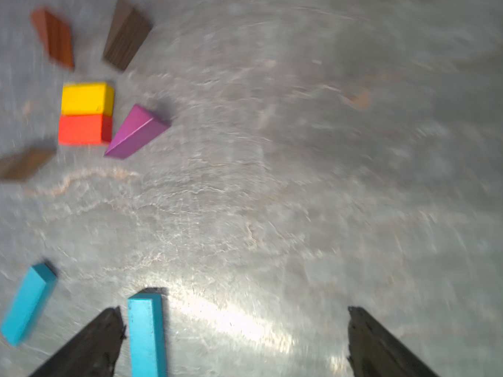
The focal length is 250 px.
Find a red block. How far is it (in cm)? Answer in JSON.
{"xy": [82, 130], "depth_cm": 26.5}
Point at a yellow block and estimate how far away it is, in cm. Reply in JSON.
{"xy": [87, 99], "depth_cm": 26.6}
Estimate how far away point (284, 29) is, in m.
0.23
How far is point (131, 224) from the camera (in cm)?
26.1
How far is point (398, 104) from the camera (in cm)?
19.7
